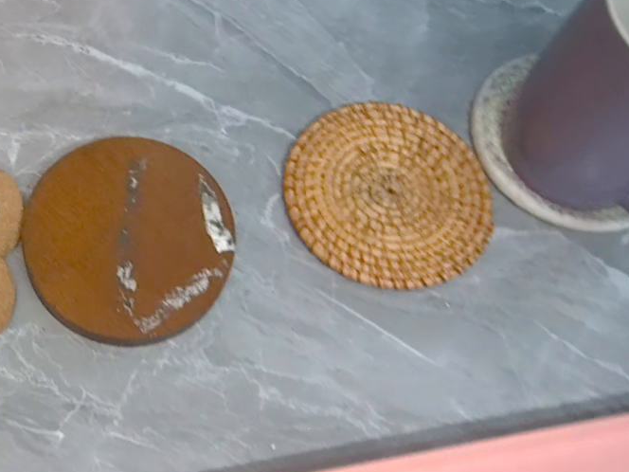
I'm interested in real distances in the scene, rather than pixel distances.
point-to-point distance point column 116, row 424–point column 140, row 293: 6.1 cm
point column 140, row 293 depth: 30.4 cm
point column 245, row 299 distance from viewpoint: 33.2 cm
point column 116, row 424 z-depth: 28.3 cm
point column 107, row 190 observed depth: 32.5 cm
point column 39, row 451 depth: 26.6 cm
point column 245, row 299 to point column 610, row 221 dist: 19.3 cm
